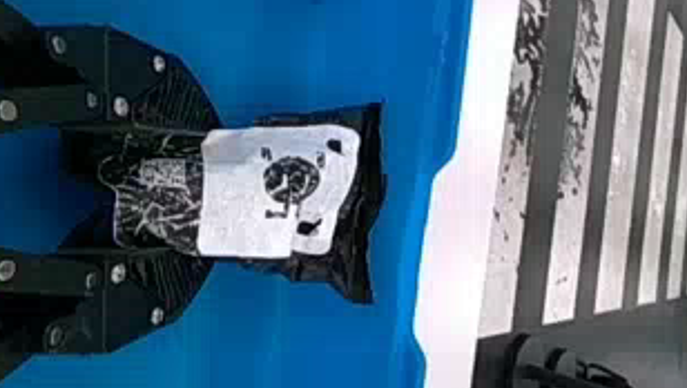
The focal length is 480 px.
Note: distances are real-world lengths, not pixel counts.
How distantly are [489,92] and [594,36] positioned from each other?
256.3 cm

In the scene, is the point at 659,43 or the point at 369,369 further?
the point at 659,43

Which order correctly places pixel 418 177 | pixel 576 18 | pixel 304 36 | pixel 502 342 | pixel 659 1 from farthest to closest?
pixel 659 1
pixel 576 18
pixel 502 342
pixel 304 36
pixel 418 177

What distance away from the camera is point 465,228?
0.358 metres

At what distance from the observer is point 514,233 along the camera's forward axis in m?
2.019

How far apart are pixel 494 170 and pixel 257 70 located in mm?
224

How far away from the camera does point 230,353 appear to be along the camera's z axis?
23.4cm

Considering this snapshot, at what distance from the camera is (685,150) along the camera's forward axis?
4225 millimetres

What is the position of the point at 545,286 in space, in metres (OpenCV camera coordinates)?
(0.976, 0.448, 2.278)

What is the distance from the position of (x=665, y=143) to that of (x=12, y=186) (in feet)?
14.590

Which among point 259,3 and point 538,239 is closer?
point 259,3

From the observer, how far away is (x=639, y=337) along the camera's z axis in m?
3.541

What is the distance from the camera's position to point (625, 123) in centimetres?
294.7

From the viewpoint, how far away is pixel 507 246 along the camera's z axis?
1.986 m

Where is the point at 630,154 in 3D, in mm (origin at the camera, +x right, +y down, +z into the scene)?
(1895, -259, 3071)

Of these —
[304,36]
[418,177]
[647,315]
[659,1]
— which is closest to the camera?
[418,177]

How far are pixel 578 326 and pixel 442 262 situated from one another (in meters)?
2.703

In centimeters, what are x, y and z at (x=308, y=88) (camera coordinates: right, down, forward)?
(-1.7, -5.4, 24.5)

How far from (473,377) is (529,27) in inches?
57.28

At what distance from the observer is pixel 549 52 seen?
2122mm

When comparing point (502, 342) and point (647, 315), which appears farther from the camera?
point (647, 315)

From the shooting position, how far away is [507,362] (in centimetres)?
207.0

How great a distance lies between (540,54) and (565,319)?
4.538 ft
